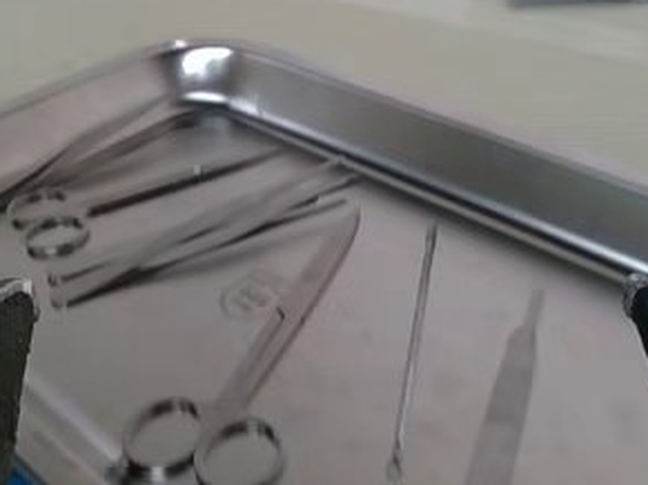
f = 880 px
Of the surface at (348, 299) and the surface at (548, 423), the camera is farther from the surface at (348, 299).
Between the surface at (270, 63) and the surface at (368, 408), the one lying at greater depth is the surface at (270, 63).
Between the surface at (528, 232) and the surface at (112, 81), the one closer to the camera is the surface at (528, 232).
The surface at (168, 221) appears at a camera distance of 33 cm.
